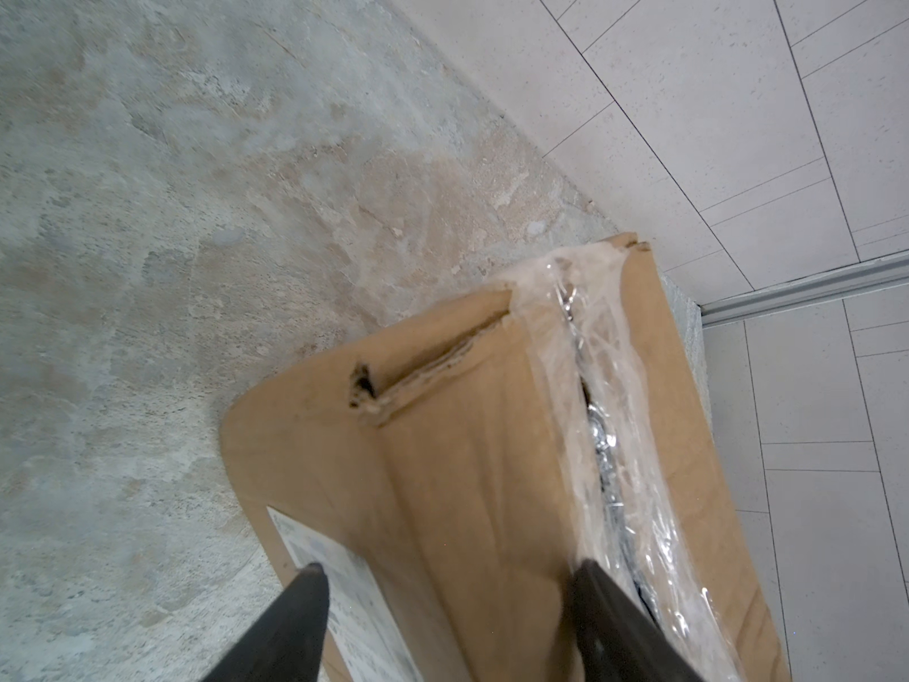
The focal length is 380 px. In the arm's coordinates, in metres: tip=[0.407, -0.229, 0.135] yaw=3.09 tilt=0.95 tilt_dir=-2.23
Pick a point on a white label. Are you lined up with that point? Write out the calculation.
White label: at (347, 576)
Where the gripper would land if lowered vertically: (445, 584)
Error right in the image ~ -0.016 m
Error up in the image ~ 0.001 m
Image right, in the arm's axes = (cos(yaw), sin(yaw)) = (cos(3.09), sin(3.09)) = (-0.999, 0.052)
Image up, in the arm's axes = (-sin(yaw), cos(yaw)) = (-0.052, -0.999)
Move = error right * image right + error up * image up = -0.016 * (-0.999, 0.052) + 0.001 * (-0.052, -0.999) = (0.016, -0.002) m
Goal = tip + move = (0.407, -0.229) + (0.016, -0.002) = (0.423, -0.231) m
Length of the move = sqrt(0.016**2 + (-0.002)**2) = 0.016 m
Lined up (within 0.02 m)? 0.016 < 0.02, so yes
